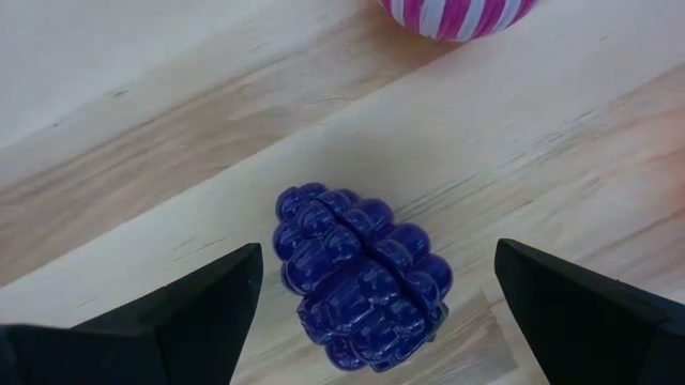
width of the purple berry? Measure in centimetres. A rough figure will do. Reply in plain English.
It measures about 4 cm.

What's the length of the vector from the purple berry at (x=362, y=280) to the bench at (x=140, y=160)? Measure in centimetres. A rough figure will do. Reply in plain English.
About 10 cm apart.

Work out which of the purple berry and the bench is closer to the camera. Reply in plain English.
It's the purple berry.

